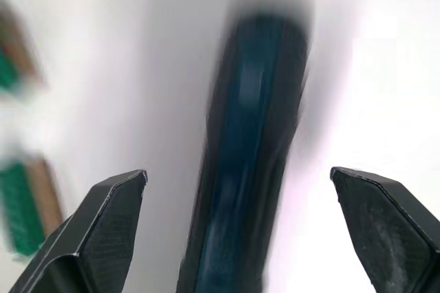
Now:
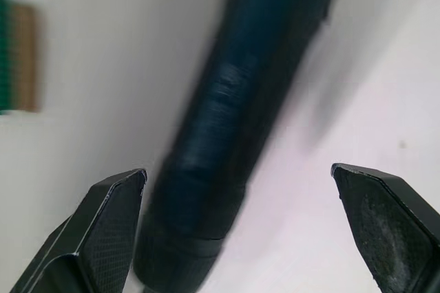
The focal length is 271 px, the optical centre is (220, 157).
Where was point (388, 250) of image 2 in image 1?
on the gripper
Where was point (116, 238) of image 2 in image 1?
on the gripper
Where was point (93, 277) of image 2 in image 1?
on the gripper
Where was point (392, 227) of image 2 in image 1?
on the gripper
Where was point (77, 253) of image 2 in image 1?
on the gripper
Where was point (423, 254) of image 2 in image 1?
on the gripper
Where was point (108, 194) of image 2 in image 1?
on the gripper
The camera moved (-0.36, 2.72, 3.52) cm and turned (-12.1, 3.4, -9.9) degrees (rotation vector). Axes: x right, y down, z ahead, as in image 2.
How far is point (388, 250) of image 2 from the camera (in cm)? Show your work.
Match in image 1: it moves with the camera, so can't triangulate
Estimated depth ≈ 7.2 cm
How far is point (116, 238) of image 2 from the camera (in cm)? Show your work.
Match in image 1: it moves with the camera, so can't triangulate
Estimated depth ≈ 7.3 cm
